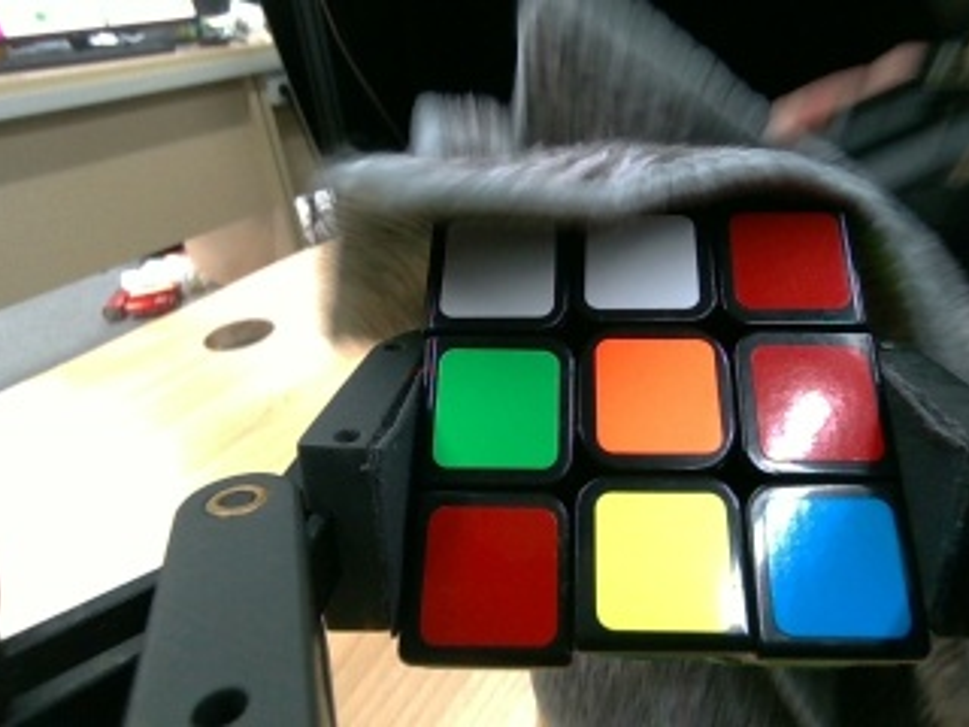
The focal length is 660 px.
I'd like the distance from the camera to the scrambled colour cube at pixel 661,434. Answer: Roughly 8.6 centimeters.
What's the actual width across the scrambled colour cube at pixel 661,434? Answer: Around 6.2 centimeters, I'd say.
